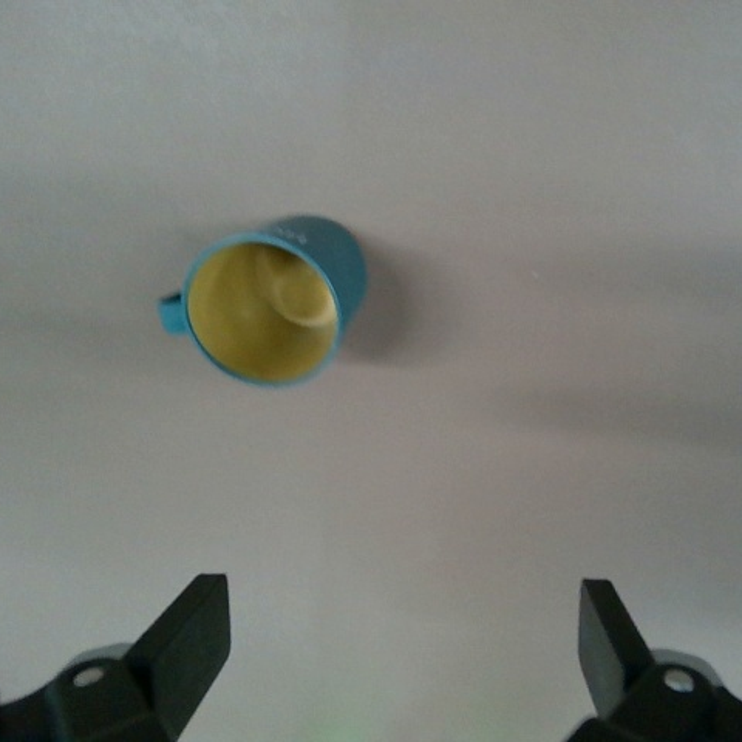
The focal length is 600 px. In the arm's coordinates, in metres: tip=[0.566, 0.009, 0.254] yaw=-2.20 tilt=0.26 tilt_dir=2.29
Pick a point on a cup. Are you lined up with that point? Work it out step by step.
Cup: pixel (268, 302)
Where the gripper would land: (450, 324)
Error right in the picture ≈ -0.123 m
Error up in the picture ≈ 0.016 m
Picture right, in the arm's axes = (cos(yaw), sin(yaw)) = (cos(-2.20), sin(-2.20)) = (-0.589, -0.808)
Picture up, in the arm's axes = (-sin(yaw), cos(yaw)) = (0.808, -0.589)
Move = error right · picture right + error up · picture up = -0.123 · (-0.589, -0.808) + 0.016 · (0.808, -0.589) = (0.085, 0.090) m
Goal = tip + move = (0.566, 0.009) + (0.085, 0.090) = (0.651, 0.099) m
Length of the move = √(0.085² + 0.090²) = 0.124 m
Lined up (within 0.02 m)? 0.124 ≥ 0.02, so no
